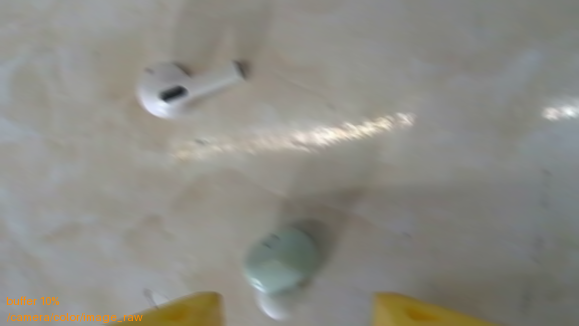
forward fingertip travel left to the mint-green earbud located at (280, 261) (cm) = 2.5
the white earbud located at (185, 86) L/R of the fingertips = left
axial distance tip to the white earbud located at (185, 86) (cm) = 5.0
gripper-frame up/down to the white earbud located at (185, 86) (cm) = 3.5 up
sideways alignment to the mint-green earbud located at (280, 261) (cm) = 0.4 left
